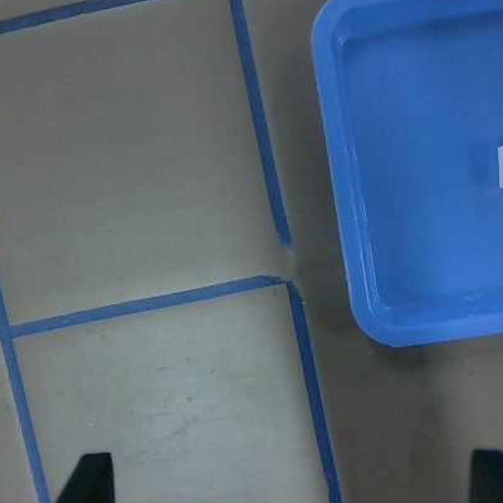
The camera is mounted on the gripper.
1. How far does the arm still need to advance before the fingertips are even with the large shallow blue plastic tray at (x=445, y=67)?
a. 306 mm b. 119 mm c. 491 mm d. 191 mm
a
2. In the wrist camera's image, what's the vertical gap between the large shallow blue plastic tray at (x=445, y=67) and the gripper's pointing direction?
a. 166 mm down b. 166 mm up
b
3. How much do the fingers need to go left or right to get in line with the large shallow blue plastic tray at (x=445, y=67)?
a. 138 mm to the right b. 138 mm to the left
a
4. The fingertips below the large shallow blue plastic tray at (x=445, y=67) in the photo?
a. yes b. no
a
